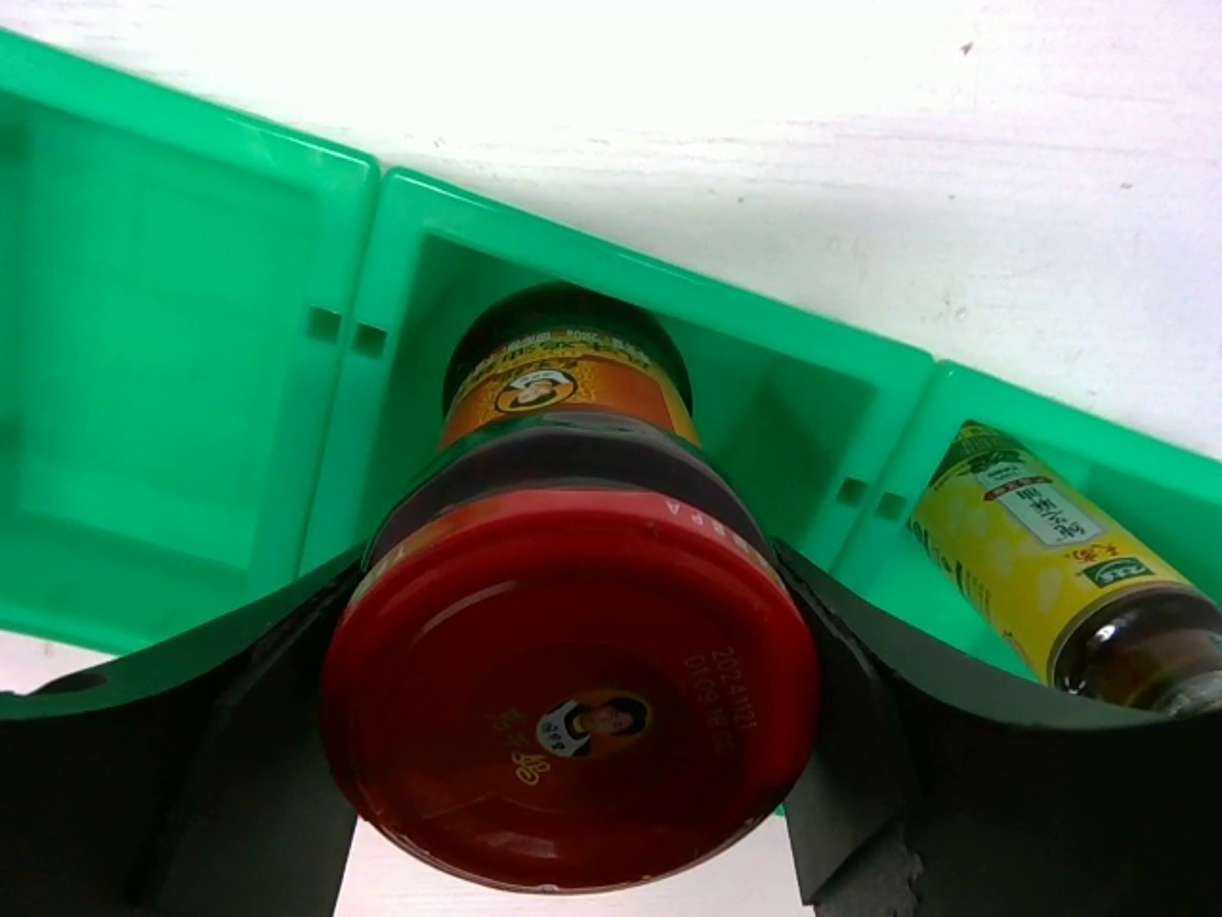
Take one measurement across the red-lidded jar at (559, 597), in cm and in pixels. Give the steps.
Physical size ≈ 6.2 cm
Edge pixels: (387, 521), (815, 710)
Size in the image = sqrt((815 - 387)^2 + (710 - 521)^2) = 468 px
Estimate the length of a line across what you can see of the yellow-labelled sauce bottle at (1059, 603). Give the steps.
Physical size ≈ 3.8 cm
Edge pixels: (1020, 653), (1122, 527)
Size in the image = sqrt((1122 - 1020)^2 + (653 - 527)^2) = 162 px
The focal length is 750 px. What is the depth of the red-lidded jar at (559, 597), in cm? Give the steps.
Depth = focal length * physical size / size in the image = 750 * 6.2 / 468 = 9.9 cm
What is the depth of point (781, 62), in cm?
20.5
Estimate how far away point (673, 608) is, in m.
0.09
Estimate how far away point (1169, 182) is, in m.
0.22
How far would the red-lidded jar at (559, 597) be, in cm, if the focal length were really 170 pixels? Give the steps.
Depth = focal length * physical size / size in the image = 170 * 6.2 / 468 = 2.3 cm
